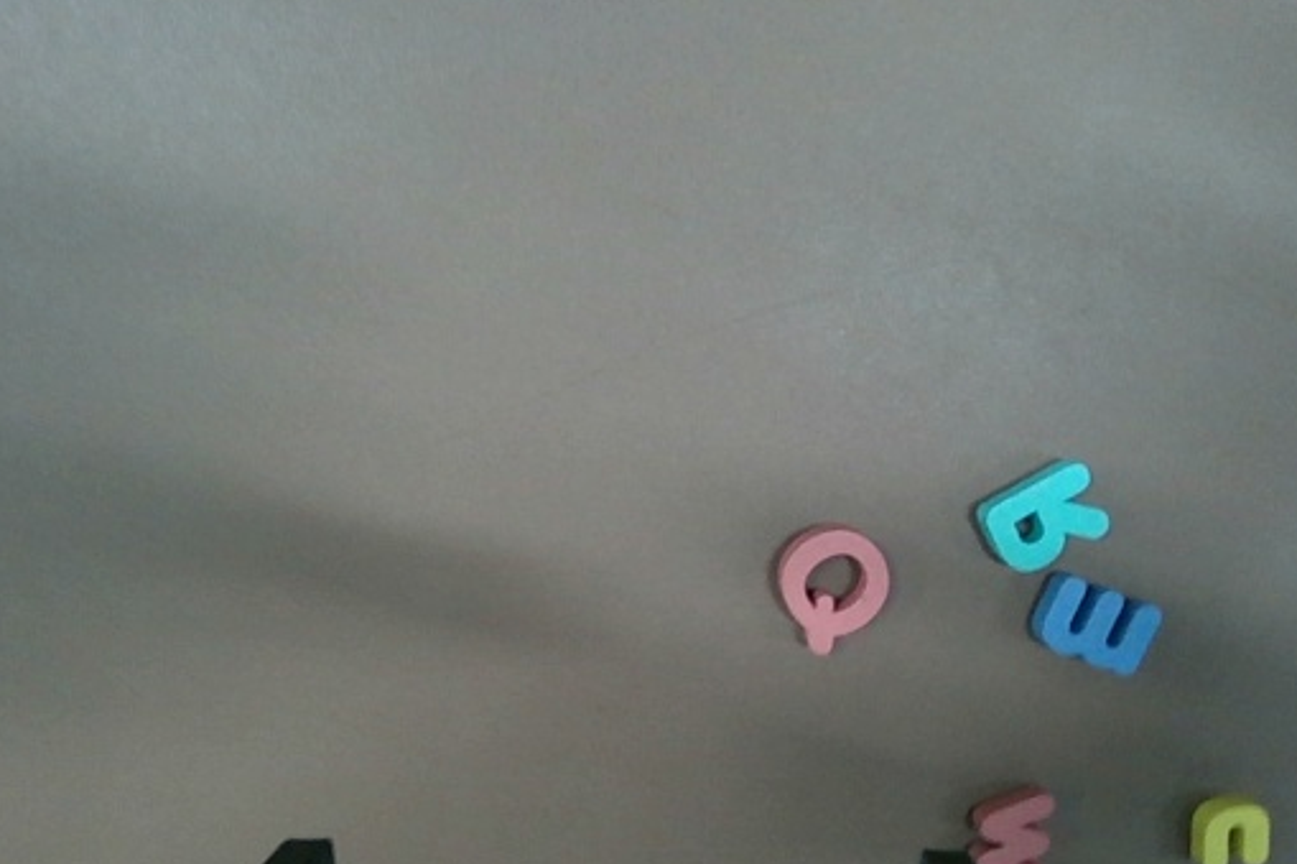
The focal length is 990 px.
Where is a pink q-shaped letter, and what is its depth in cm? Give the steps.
Pixel: (826, 615)
Endpoints: (800, 536), (864, 626)
Size in the image = sqrt((864 - 800)**2 + (626 - 536)**2) = 110 px
Physical size ~ 3.4 cm
Distance = focal length * physical size / size in the image = 990 * 3.4 / 110 = 30.6 cm
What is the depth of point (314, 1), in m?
0.250
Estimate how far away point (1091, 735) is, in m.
0.325
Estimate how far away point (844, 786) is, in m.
0.320
